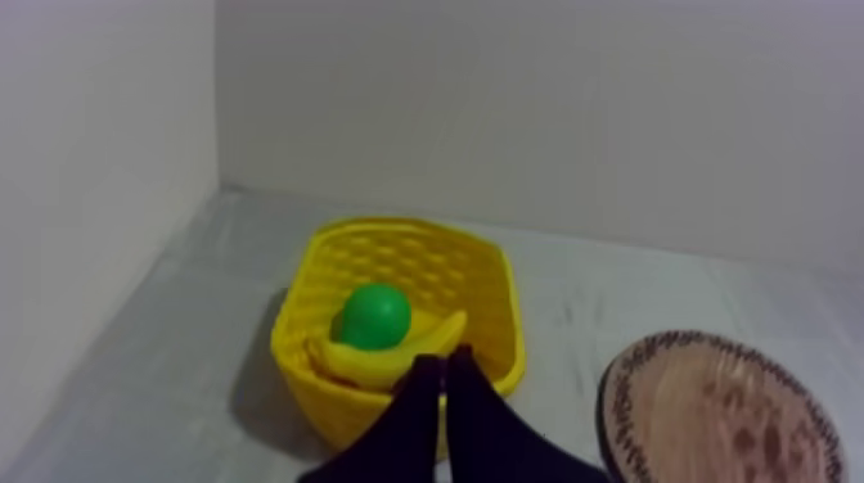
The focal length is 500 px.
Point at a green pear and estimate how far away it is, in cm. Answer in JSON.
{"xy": [372, 315], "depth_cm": 45.0}
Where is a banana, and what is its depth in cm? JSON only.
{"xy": [385, 355], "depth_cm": 43.5}
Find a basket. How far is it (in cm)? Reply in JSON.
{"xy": [476, 276], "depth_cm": 49.1}
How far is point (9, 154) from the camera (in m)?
0.283
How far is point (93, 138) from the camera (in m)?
0.397
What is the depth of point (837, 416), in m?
0.427
